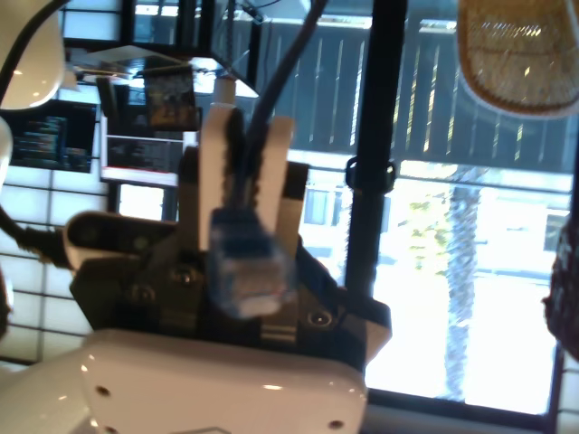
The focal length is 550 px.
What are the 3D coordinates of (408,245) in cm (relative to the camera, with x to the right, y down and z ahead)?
(65.1, 13.5, 296.4)

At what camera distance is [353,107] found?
10.450 feet

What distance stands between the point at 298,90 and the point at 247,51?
123.3 centimetres

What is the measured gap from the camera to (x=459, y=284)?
2.742 m

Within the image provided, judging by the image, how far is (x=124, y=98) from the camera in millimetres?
2040

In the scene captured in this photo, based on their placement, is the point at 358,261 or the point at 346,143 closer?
the point at 358,261

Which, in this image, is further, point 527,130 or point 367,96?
point 527,130

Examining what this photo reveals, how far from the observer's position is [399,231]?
3029 mm

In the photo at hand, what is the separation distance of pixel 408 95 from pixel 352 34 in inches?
18.29

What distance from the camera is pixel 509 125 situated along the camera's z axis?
302.0cm

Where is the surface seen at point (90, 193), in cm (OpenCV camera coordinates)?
(-81.3, -11.3, 229.2)

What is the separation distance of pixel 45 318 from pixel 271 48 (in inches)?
57.18

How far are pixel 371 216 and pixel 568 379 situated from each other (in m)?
0.910

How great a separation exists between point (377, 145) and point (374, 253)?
453 mm

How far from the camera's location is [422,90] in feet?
10.089

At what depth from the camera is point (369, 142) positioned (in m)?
2.195

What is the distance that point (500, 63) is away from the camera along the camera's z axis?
194.7cm

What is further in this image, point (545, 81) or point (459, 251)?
point (459, 251)

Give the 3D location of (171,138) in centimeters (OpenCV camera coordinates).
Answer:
(-42.4, -29.8, 201.6)

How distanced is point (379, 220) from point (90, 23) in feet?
4.530

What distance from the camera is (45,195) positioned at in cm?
235.0
